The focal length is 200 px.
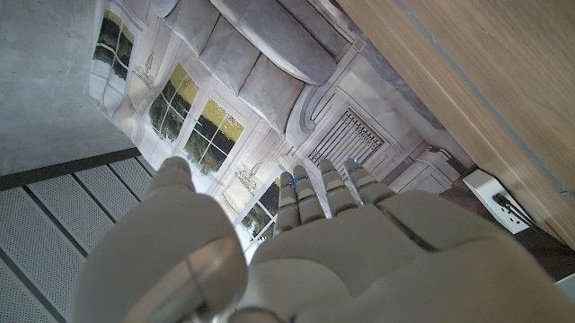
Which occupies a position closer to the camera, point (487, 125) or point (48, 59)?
point (487, 125)

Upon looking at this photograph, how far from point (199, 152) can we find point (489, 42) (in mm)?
772

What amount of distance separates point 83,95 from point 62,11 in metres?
0.430

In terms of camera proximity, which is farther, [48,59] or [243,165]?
[48,59]

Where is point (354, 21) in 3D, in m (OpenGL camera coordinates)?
(0.182, 0.349, -0.520)

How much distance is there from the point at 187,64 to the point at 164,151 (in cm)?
32.4

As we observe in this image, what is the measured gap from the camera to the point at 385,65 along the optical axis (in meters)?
0.533

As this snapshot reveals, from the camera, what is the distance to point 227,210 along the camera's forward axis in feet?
2.637

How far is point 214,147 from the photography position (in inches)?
29.20

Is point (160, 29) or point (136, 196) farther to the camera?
point (136, 196)

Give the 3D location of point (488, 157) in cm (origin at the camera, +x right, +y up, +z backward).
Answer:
(44.0, 2.0, -43.2)

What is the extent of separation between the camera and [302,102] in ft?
2.012

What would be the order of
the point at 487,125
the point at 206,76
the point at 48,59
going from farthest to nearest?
the point at 48,59, the point at 206,76, the point at 487,125

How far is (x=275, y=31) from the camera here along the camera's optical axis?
1.887 ft

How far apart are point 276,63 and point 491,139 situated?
0.523m

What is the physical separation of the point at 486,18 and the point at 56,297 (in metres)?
1.601

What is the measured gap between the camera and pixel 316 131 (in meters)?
0.621

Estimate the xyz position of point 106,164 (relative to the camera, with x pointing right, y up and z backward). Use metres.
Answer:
(-1.311, 0.020, -1.473)

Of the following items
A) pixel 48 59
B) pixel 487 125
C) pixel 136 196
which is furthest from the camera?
pixel 136 196

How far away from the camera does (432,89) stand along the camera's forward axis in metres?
0.415

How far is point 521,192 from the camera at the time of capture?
0.423 metres

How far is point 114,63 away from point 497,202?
1.345m

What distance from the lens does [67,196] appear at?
3.895 ft
